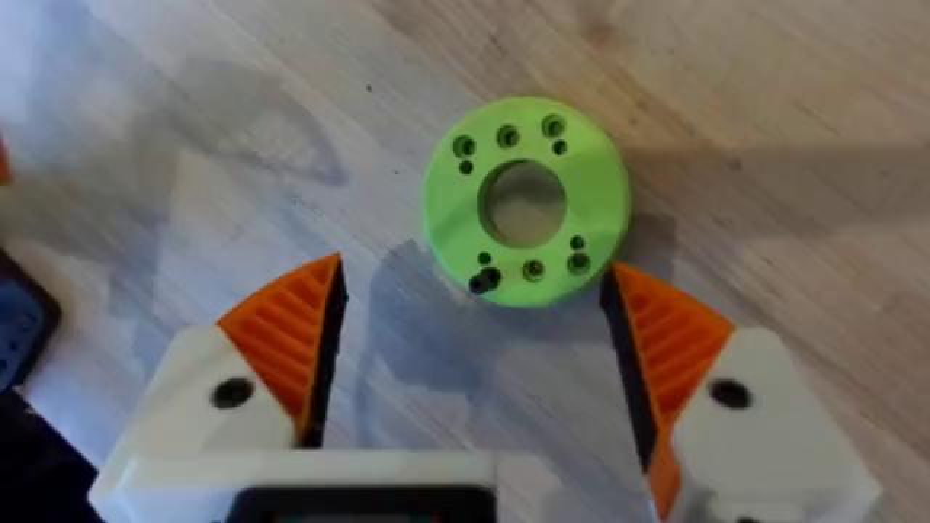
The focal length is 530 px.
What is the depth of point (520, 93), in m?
0.237
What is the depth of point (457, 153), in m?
0.229
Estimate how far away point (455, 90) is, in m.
0.243
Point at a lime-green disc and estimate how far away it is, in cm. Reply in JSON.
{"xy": [520, 130], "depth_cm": 21.9}
